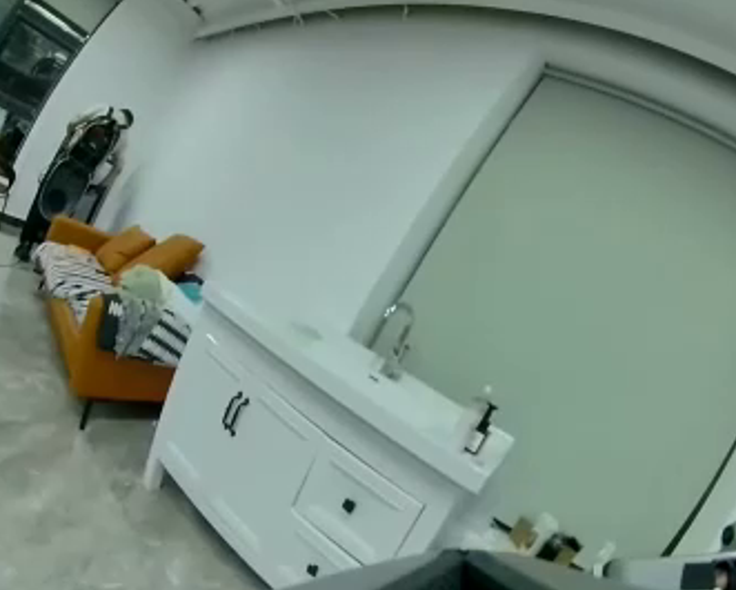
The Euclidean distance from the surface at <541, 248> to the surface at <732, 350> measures three feet.
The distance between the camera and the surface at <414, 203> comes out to five feet.
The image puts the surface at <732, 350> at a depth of three feet.
